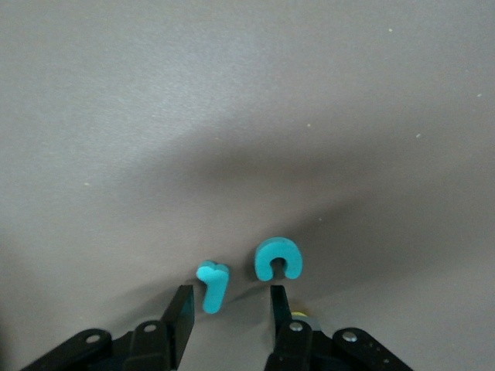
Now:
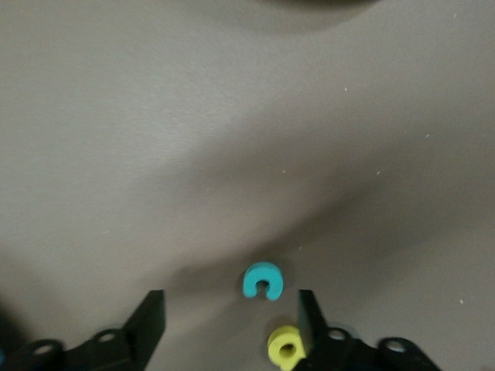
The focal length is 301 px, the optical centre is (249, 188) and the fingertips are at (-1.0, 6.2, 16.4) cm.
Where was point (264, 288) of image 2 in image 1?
[281, 267]
